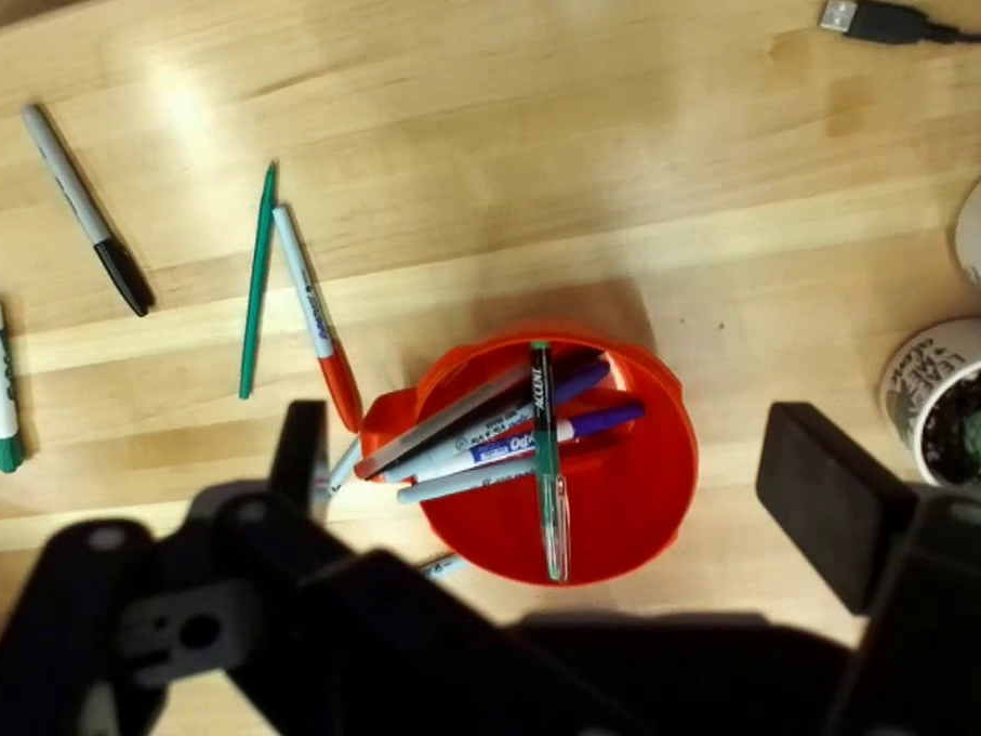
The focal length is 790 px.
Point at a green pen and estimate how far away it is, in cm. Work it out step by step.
Pixel: (268, 187)
Opposite edges: (243, 398), (273, 161)
Apparent span = √((273 − 243)² + (398 − 161)²) = 239 px
True span ≈ 14.5 cm
Depth = focal length × true span / apparent span = 790 × 14.5 / 239 = 47.9 cm
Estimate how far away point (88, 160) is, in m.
0.46
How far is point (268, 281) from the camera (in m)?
0.47
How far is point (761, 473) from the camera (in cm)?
16.2
